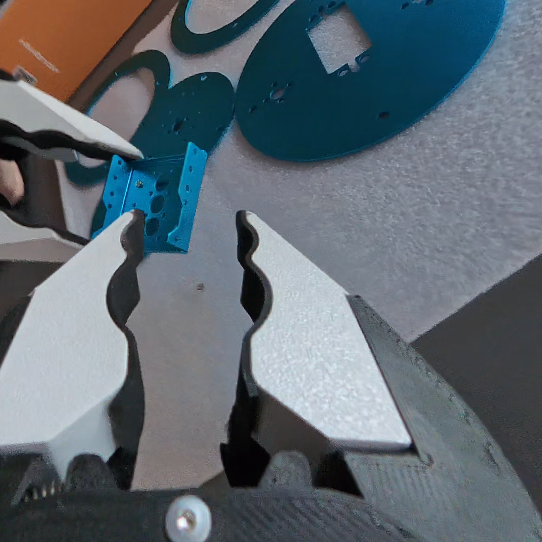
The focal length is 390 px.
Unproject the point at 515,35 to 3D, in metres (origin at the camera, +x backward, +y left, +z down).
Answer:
(-0.154, -0.083, -0.084)

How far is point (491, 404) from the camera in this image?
123 mm

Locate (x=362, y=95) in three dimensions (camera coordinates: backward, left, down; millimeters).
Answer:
(-174, -36, -75)

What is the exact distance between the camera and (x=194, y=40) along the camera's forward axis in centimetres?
25.9

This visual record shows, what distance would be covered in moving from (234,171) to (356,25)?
89 mm

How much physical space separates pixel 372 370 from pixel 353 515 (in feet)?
0.098

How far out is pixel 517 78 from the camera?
5.85 inches

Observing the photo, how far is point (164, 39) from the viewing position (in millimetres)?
286

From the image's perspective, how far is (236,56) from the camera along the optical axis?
232 millimetres

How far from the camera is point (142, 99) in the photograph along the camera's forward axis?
0.272 meters

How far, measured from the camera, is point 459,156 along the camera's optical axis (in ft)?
0.485

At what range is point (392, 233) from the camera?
5.88 inches

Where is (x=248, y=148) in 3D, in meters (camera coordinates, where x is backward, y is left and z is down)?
(-0.199, 0.014, -0.064)

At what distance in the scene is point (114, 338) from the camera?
3.05 inches

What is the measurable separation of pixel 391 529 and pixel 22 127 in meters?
0.182
